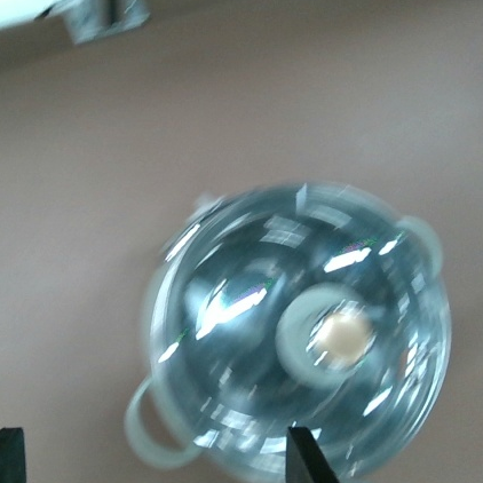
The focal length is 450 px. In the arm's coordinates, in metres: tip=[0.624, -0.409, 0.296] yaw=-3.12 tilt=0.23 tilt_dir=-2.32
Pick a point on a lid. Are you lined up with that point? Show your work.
Lid: at (299, 307)
Spot straight below the gripper: (130, 351)
Error right in the image ≈ 0.121 m
Error up in the image ≈ 0.044 m
Image right, in the arm's axes = (cos(yaw), sin(yaw)) = (cos(-3.12), sin(-3.12)) = (-1.000, -0.022)
Image up, in the arm's axes = (-sin(yaw), cos(yaw)) = (0.022, -1.000)
Move = error right * image right + error up * image up = 0.121 * (-1.000, -0.022) + 0.044 * (0.022, -1.000) = (-0.120, -0.047) m
New position = tip + move = (0.624, -0.409) + (-0.120, -0.047) = (0.504, -0.456) m
Distance to move = sqrt((-0.120)^2 + (-0.047)^2) = 0.129 m
Lined up (within 0.02 m)? 0.129 >= 0.02, so no
